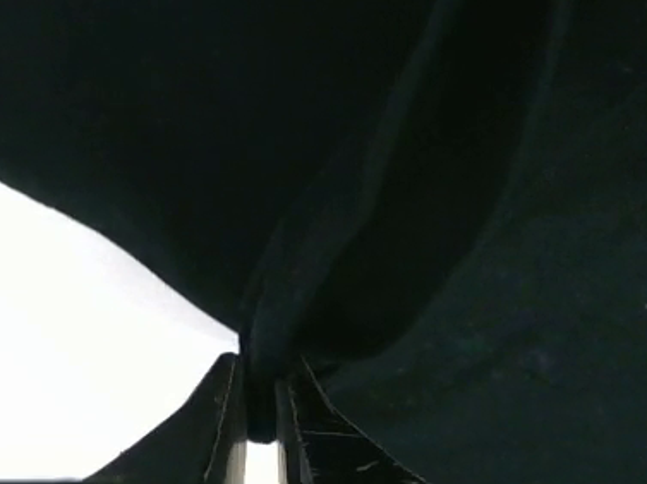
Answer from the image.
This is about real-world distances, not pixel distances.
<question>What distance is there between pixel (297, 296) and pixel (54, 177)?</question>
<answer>~0.069 meters</answer>
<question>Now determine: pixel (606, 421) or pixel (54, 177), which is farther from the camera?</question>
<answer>pixel (606, 421)</answer>
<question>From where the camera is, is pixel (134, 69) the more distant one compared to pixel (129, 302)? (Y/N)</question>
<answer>N</answer>
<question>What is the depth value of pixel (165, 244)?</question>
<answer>~0.172 meters</answer>
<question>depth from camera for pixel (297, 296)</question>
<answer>~0.161 meters</answer>
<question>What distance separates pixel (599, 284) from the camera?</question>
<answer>~0.173 meters</answer>
